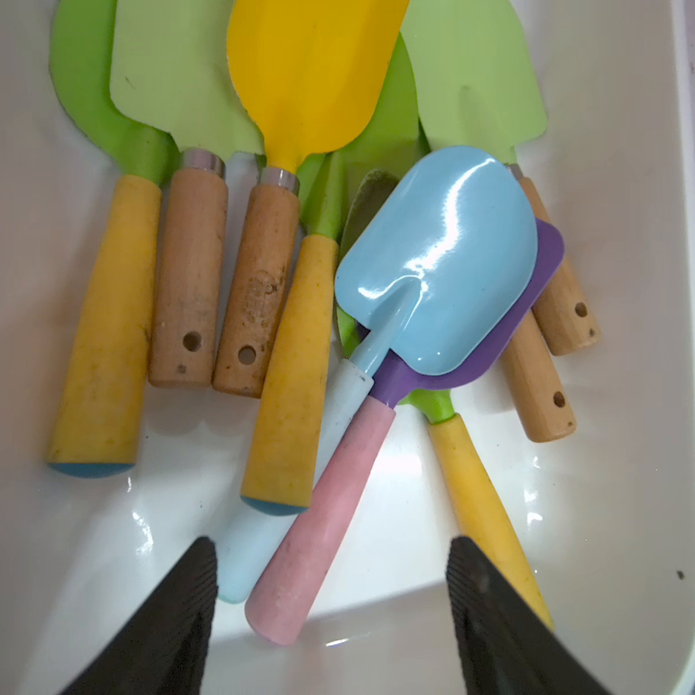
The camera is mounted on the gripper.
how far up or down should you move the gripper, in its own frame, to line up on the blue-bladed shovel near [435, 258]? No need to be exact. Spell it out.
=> up by two inches
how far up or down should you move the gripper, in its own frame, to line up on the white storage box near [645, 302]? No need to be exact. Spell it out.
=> up by one inch
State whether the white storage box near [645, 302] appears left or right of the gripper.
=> right
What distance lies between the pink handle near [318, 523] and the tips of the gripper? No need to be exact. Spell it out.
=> three inches
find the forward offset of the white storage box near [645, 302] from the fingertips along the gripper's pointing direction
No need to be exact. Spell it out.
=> four inches
